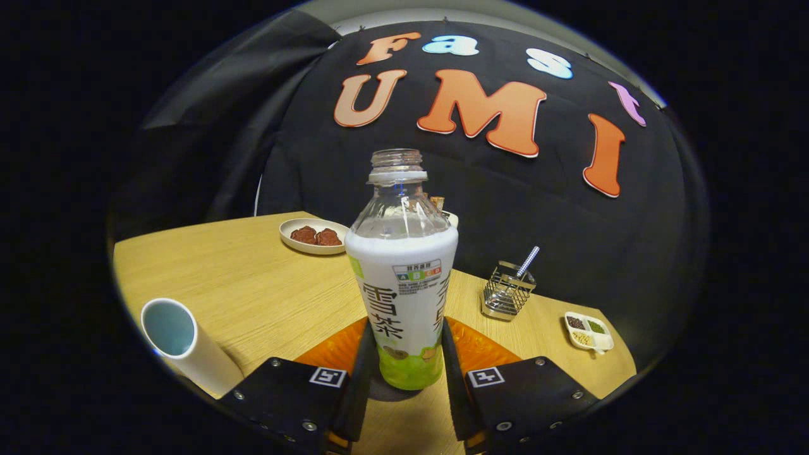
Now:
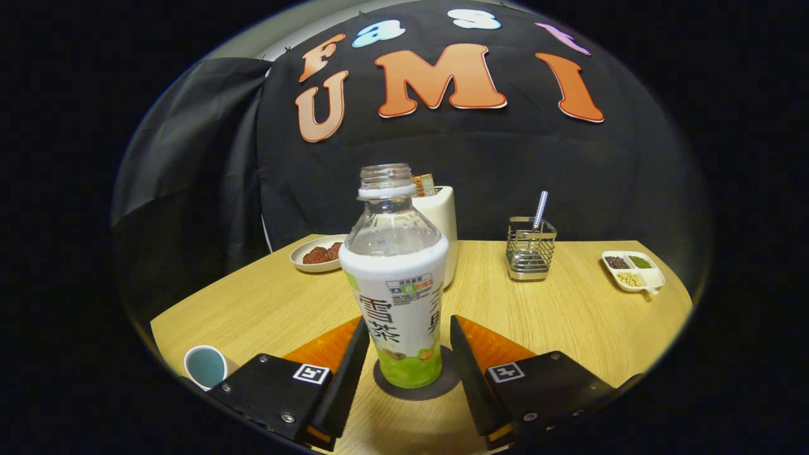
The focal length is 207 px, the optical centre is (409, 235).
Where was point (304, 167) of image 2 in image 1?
[322, 147]
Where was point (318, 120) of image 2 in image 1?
[357, 107]
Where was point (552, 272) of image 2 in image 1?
[518, 316]
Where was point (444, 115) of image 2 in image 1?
[475, 147]
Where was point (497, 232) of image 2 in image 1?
[481, 271]
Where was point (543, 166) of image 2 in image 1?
[543, 223]
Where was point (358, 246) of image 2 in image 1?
moved
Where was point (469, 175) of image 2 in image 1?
[475, 211]
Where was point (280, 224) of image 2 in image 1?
[275, 191]
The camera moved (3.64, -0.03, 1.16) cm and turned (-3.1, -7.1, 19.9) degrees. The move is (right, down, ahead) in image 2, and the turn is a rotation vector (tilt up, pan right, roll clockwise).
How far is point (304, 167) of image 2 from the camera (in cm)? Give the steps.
Same point in image 1: (322, 147)
Lens distortion: too large to triangulate
Depth ≈ 64.0 cm
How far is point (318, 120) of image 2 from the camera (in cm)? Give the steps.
Same point in image 1: (357, 107)
Lens distortion: too large to triangulate
Depth ≈ 54.2 cm
